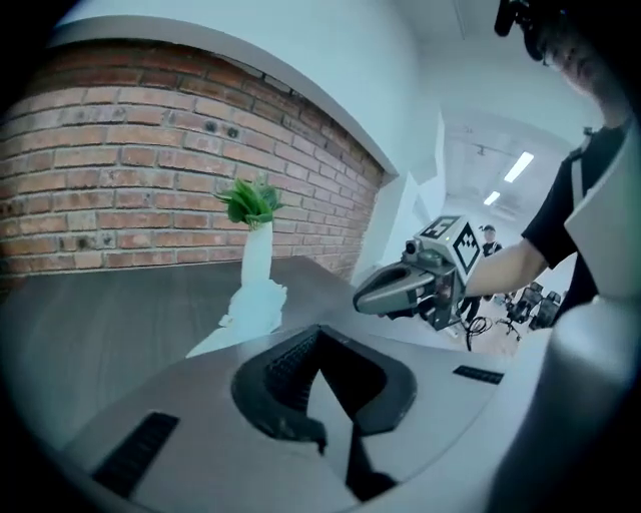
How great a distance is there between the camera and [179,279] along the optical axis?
13.25 inches

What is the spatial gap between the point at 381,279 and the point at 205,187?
21.06 inches

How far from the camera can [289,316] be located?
35.9cm

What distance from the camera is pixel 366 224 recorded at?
3.753 ft

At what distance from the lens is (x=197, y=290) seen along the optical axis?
330 mm

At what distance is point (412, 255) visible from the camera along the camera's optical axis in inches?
8.52

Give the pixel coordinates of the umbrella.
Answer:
(254,306)

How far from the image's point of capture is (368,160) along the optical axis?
870mm

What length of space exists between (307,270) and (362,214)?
2.117ft

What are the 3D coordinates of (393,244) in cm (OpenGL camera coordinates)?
(60.6, 7.3, -117.7)

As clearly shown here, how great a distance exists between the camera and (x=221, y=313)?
0.296 metres

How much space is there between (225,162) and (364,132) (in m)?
0.609

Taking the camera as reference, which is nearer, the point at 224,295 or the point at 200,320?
the point at 200,320

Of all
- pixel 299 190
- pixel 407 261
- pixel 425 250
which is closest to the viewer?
pixel 425 250

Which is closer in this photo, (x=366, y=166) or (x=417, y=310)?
(x=417, y=310)

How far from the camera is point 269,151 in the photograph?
0.473m

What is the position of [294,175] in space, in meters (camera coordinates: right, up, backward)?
(-0.105, 0.327, -0.586)

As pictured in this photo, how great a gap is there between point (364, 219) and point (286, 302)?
90.0 cm
